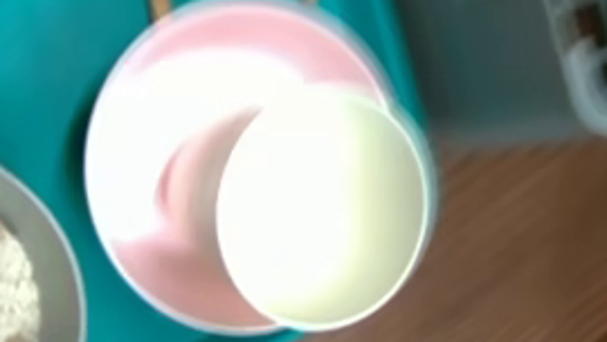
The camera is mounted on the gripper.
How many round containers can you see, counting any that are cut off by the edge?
Three round containers

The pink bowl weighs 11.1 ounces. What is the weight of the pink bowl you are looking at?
11.1 ounces

the depth at the small white cup located at column 322, row 205?
31.5 cm from the camera.

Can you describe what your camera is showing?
A blurry view from above shows a whitish cup-like container overlapping a pink bowl on a teal surface, with part of a greyish bowl at the left, a brown surface at the lower right and a grey area at the upper right.

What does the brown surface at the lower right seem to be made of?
It seems to be made of wood or a wood-look material.

